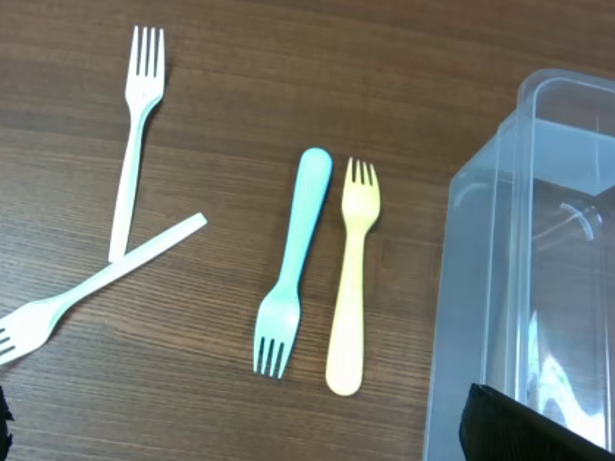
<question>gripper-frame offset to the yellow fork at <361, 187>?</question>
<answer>right 8.5 cm, down 3.8 cm and forward 23.7 cm</answer>
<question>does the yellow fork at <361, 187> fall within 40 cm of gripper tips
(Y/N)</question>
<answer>Y</answer>
